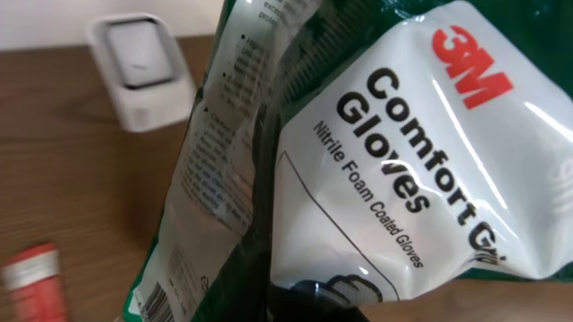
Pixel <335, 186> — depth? 6.6 cm
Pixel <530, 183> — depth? 6.5 cm
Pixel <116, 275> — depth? 32.3 cm
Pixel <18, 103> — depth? 35.6 cm
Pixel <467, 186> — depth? 6.4 cm
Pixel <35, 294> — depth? 29.2 cm
